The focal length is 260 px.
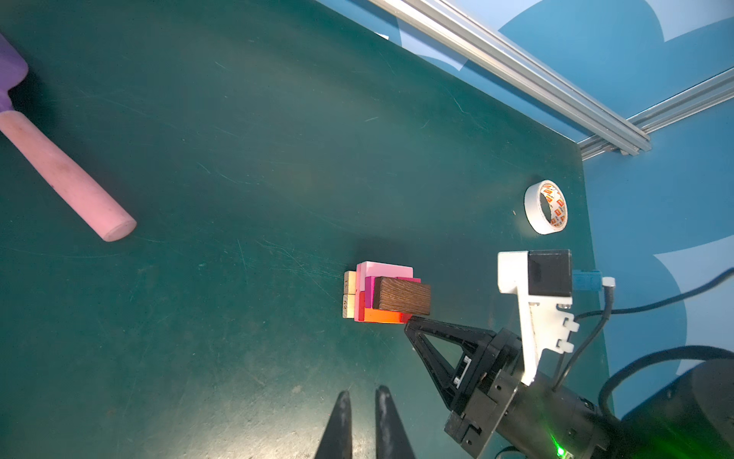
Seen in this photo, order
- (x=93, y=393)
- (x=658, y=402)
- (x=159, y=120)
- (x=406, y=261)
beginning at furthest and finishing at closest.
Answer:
(x=406, y=261) > (x=159, y=120) > (x=93, y=393) > (x=658, y=402)

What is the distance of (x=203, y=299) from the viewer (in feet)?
0.790

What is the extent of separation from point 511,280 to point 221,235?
0.260 meters

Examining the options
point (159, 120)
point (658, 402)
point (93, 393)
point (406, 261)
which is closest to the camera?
point (658, 402)

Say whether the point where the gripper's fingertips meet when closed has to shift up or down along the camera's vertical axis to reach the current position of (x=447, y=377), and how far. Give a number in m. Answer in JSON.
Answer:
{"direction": "down", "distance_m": 0.060}

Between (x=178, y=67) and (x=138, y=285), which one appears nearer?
(x=138, y=285)

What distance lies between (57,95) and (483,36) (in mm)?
474

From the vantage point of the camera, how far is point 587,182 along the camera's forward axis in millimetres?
602

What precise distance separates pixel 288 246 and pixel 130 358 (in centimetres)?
15.6

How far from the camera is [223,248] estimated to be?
254mm

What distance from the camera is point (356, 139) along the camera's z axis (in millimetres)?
340

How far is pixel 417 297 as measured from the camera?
0.256 m

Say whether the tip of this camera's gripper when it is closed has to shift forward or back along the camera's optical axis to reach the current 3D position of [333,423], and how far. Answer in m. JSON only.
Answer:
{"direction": "back", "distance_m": 0.019}

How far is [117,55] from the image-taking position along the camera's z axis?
24.1 centimetres

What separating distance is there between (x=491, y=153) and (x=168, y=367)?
1.735 feet

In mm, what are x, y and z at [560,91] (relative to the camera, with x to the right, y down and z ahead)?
(332, -248, 433)

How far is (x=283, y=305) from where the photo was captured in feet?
0.887

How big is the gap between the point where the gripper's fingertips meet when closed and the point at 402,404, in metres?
0.257

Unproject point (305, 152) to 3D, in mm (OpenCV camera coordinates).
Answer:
(-69, -107, 307)

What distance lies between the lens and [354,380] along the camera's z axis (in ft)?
0.958

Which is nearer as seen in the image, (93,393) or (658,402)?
(658,402)

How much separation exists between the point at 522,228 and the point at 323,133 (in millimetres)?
383

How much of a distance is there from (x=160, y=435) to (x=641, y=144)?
0.875 m

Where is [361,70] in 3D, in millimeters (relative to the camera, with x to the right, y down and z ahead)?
(-2, -235, 362)

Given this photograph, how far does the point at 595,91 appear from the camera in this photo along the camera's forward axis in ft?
1.536

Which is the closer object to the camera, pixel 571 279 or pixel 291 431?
pixel 571 279

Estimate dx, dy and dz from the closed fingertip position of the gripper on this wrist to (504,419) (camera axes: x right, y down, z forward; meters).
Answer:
(0.104, 0.065, 0.093)
